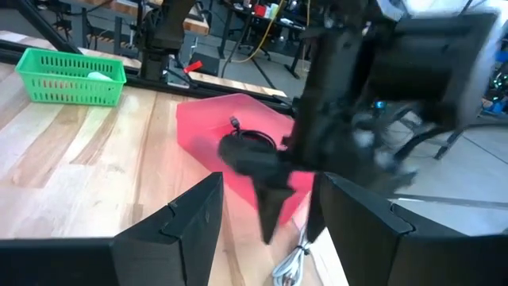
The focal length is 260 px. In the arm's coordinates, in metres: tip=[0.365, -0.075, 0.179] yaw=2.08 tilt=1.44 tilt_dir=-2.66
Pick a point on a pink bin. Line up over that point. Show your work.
Pink bin: pixel (196, 143)
Spot straight below the gripper: below the image
Gap right in the image ≈ -0.065 m
Gap up in the image ≈ 0.272 m
Image right, in the arm's axes = (cos(yaw), sin(yaw)) = (cos(2.08), sin(2.08)) = (-0.487, 0.873)
Image up, in the arm's axes = (-sin(yaw), cos(yaw)) = (-0.873, -0.487)
Move = gap right × image right + gap up × image up = -0.065 × (-0.487, 0.873) + 0.272 × (-0.873, -0.487) = (-0.206, -0.189) m
Goal = tip + move = (0.365, -0.075) + (-0.206, -0.189) = (0.159, -0.264) m
Length of the move = √((-0.206)² + (-0.189)²) = 0.280 m
Lined up before moving (within 0.02 m)? 0.280 ≥ 0.02, so no
